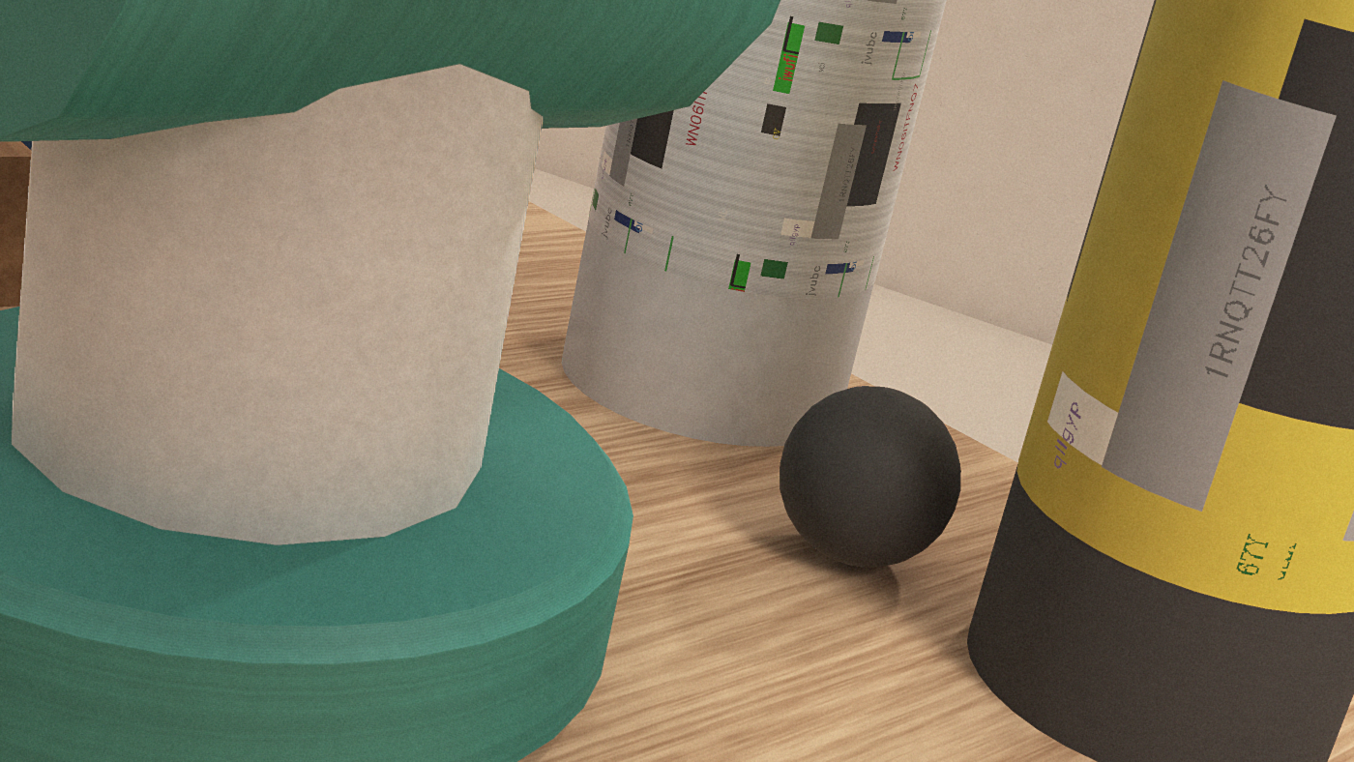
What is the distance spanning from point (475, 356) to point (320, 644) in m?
0.06

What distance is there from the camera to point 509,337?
1.624ft

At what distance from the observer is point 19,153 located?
0.43 metres

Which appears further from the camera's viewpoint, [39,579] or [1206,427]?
[1206,427]

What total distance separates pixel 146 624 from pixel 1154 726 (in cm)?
18.6

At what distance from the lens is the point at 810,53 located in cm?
42.1

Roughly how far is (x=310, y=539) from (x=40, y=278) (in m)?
0.06

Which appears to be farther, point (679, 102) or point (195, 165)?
point (679, 102)

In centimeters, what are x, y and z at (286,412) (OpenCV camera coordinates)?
(-6.0, 0.5, 28.3)

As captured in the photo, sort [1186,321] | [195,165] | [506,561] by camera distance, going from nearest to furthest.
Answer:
[195,165]
[506,561]
[1186,321]

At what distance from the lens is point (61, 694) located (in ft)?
0.88

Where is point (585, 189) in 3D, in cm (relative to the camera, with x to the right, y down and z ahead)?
(-18.8, -39.4, 377.2)

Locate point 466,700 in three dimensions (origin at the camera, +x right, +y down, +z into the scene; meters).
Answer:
(-0.033, 0.050, 0.287)

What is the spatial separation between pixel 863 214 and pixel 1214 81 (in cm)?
14.0

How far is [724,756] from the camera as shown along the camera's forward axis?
0.33 meters

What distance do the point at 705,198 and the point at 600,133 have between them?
335.0cm

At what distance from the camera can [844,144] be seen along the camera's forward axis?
0.43m

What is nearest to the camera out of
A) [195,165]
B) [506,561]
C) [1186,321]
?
[195,165]

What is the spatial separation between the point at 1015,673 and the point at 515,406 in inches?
4.38

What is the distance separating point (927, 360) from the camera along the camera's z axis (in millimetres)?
3210

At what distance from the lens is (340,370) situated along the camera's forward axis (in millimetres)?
284

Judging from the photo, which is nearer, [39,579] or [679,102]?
[39,579]

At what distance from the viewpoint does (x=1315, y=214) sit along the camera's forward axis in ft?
1.01
